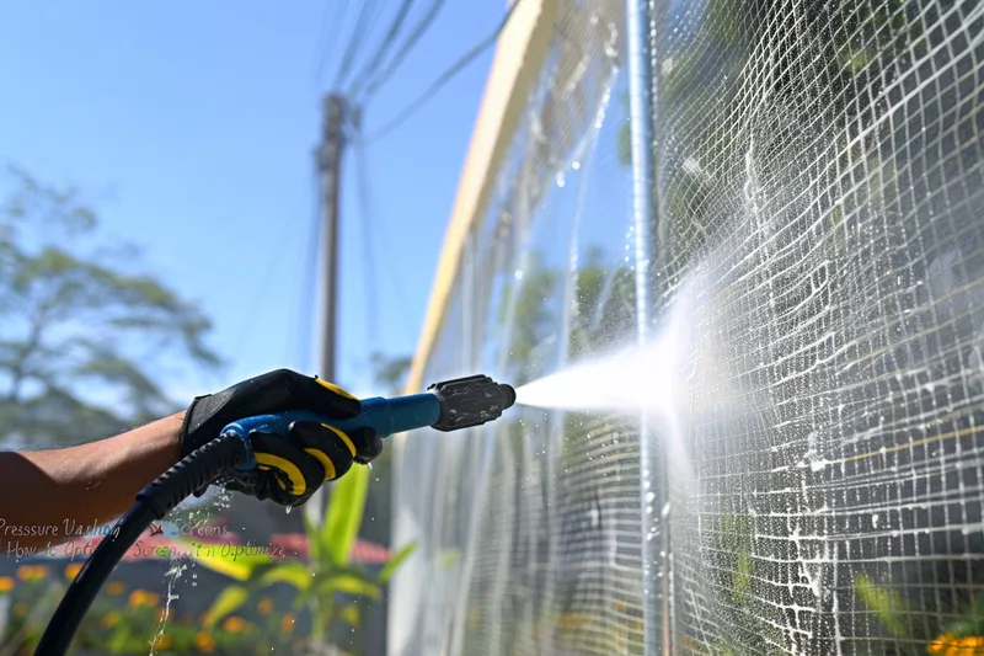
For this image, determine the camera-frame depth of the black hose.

73.2 cm

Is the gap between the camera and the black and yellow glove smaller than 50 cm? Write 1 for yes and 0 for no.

0

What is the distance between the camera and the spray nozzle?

93.5 cm

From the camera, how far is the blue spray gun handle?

89.2 cm

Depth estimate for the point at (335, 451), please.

84.4 cm

